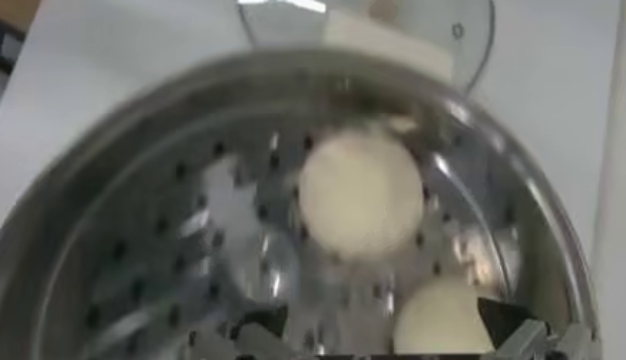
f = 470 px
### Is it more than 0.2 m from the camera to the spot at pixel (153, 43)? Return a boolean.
True

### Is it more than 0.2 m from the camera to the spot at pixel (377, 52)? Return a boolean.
True

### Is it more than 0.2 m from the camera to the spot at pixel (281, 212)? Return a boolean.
True

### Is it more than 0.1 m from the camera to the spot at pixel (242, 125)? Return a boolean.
True

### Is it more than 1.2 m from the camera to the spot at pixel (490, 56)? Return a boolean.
False

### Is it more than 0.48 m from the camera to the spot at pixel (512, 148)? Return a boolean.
False

